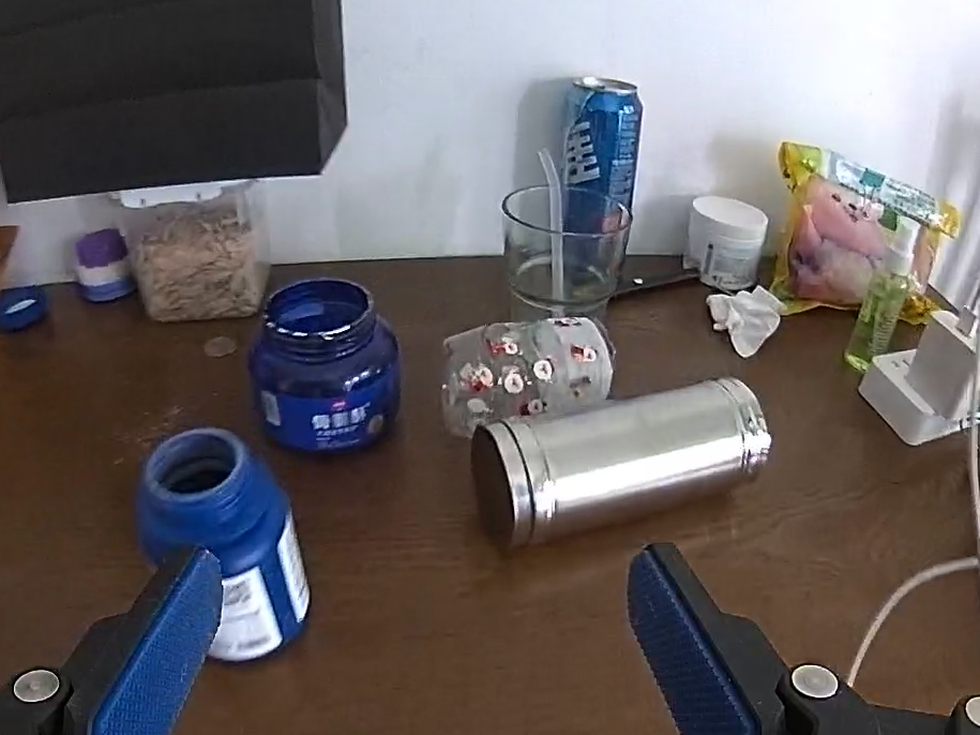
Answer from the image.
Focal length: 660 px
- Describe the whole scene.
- A dark brown tabletop against a white wall holds a variety of containers, including open blue jars, a clear glass with a straw, a tall blue can and a silver cylinder lying on its side. Toward the right are a white tub, a crumpled white tissue, a colorful package, a green spray bottle and a white charger with cables. Two blue-padded gripper fingers reach in from the bottom edge.
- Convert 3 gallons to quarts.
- 3 gallons is equal to 12 quarts.
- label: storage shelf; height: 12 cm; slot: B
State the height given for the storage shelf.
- The height given for the storage shelf is 12 cm.
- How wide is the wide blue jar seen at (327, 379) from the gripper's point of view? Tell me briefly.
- Best guess: 8.4 centimetres.
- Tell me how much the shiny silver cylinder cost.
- Can't tell from the photo.
